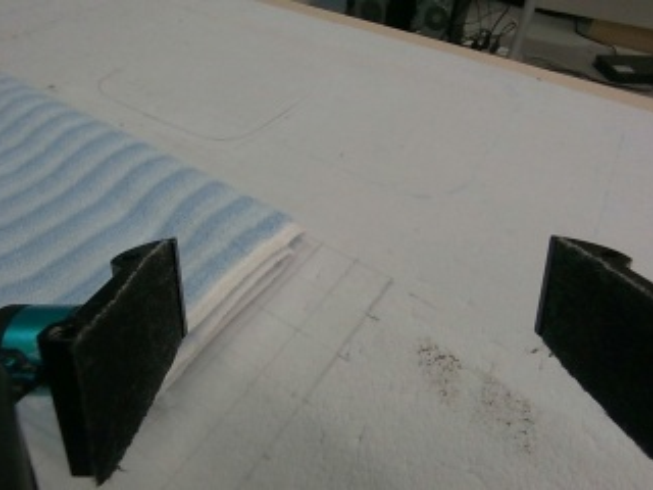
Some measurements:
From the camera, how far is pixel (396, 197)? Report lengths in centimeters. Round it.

Roughly 25 centimeters from the viewpoint.

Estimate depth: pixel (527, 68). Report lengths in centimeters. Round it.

Around 38 centimeters.

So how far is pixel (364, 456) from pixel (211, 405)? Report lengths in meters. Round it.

Roughly 0.06 meters.

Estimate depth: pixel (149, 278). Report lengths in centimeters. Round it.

Roughly 9 centimeters from the viewpoint.

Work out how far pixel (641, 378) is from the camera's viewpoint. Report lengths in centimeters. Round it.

About 7 centimeters from the camera.

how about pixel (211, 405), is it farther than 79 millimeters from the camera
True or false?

true

